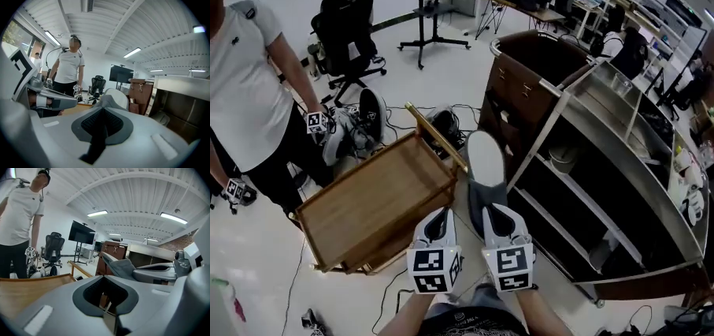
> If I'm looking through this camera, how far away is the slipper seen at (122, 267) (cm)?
approximately 15.2 cm
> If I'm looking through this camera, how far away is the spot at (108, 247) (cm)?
approximately 54.9 cm
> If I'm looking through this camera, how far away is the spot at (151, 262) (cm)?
approximately 67.1 cm
